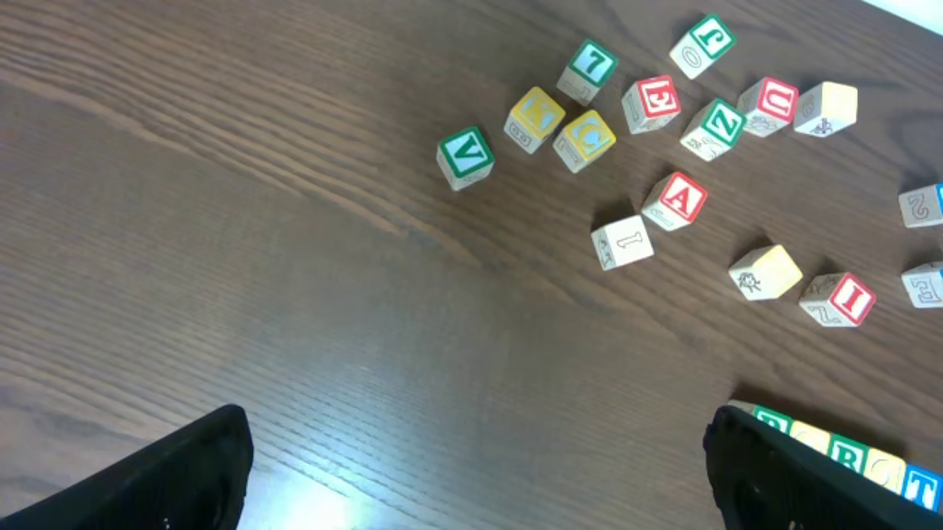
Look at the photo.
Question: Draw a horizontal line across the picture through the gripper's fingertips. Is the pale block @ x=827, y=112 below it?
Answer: no

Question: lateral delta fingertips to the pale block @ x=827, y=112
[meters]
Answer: right 0.276

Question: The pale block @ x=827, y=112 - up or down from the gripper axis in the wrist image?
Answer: up

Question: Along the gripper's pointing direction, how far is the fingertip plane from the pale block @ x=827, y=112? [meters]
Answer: 0.316

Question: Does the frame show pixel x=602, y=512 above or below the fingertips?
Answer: below

